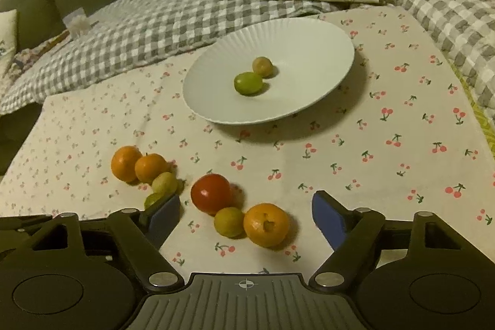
In this image, which is closer: the white plate near (313, 53) or the orange fruit near (266, 223)?
(1) the orange fruit
(2) the white plate
1
the green fruit near (247, 84) how wide
(1) 0.3 in
(2) 0.7 in
(3) 0.2 in
(4) 1.4 in
4
What does the orange fruit near (266, 223) measure across?
(1) 1.4 in
(2) 3.1 in
(3) 0.6 in
(4) 6.7 in
1
Which is nearer to us in this shot, the red tomato near (211, 192) or the green fruit near (247, 84)?
(1) the red tomato
(2) the green fruit
1
